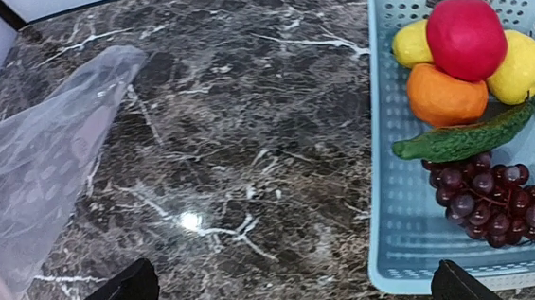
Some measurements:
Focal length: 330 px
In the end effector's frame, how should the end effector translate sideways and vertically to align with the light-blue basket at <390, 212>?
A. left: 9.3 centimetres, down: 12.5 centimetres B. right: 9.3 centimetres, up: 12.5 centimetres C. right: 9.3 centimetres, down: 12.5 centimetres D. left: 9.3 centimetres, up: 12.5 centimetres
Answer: C.
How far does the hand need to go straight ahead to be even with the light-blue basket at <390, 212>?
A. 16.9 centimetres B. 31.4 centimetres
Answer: A.
